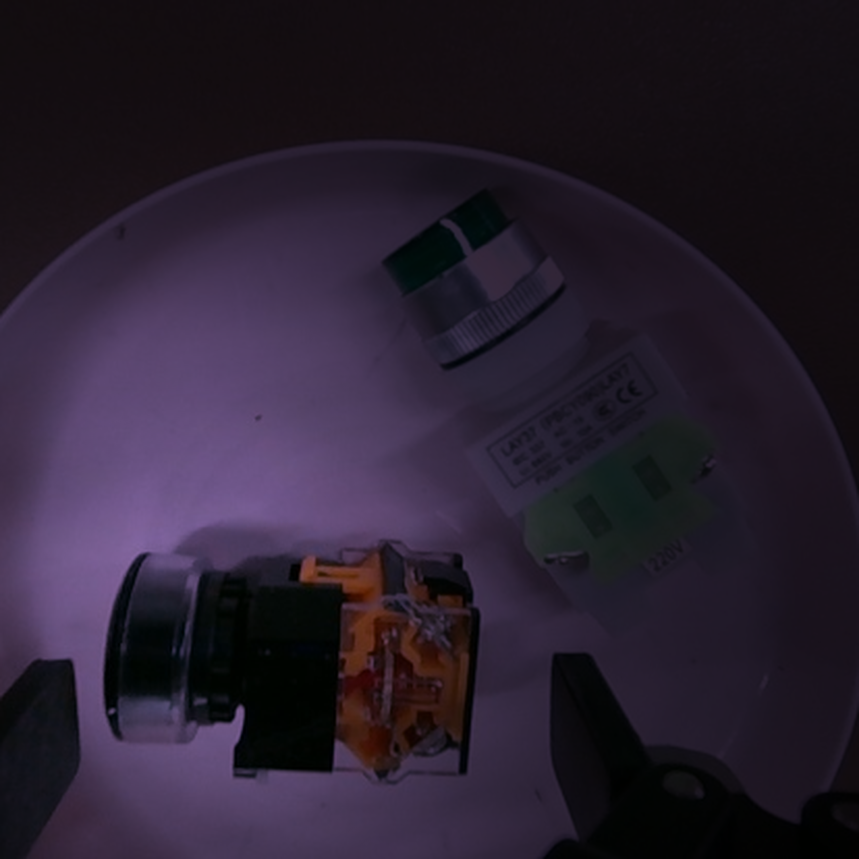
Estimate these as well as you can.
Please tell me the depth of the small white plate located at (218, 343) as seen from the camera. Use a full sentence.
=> The small white plate located at (218, 343) sits 16.2 cm from the camera.
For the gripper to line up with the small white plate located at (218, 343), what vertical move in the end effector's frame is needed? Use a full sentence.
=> In the eye-in-hand camera, the up/down gap between the gripper's aim and the small white plate located at (218, 343) is 6.8 cm up.
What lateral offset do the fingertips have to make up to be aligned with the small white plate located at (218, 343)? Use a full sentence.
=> Taken left-right from the claw, the small white plate located at (218, 343) is located 2.0 cm to the left.
